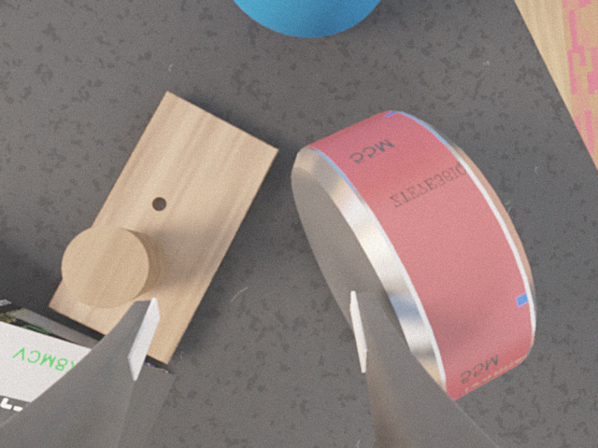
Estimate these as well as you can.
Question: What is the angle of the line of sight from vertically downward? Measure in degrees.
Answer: roughly 9°

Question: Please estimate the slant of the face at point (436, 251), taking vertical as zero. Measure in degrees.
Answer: roughly 82°

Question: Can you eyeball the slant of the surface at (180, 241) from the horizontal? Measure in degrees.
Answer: roughly 0°

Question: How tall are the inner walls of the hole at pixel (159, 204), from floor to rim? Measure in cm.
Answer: roughly 0.7cm

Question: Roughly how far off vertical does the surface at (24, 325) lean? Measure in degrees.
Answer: roughly 1°

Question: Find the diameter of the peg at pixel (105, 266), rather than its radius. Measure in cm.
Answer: roughly 2.2cm

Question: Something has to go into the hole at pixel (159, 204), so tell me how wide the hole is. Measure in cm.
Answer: roughly 0.5cm

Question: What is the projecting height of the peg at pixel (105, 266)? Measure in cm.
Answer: roughly 4.0cm

